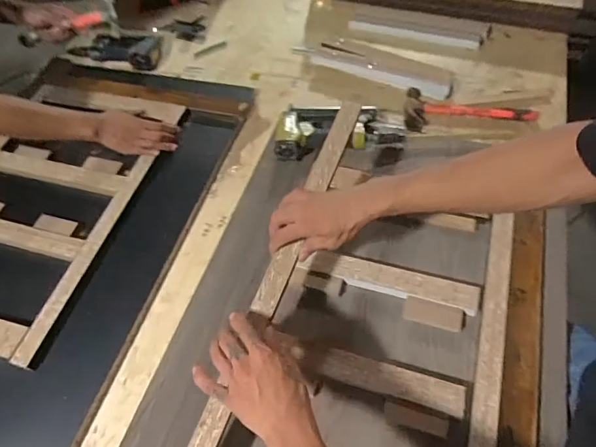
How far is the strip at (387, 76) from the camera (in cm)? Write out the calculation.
Endpoints: (311, 55), (448, 94)
Real span ≈ 31.4 cm
Apparent span = √((448 - 311)² + (94 - 55)²) = 142 px
Focal length ≈ 430 px
Depth = focal length × real span / apparent span = 430 × 31.4 / 142 = 95.1 cm
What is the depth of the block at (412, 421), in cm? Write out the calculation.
Endpoints: (383, 410), (449, 426)
Real span ≈ 8.8 cm
Apparent span = √((449 - 383)² + (426 - 410)²) = 68 px
Depth = focal length × real span / apparent span = 430 × 8.8 / 68 = 55.6 cm
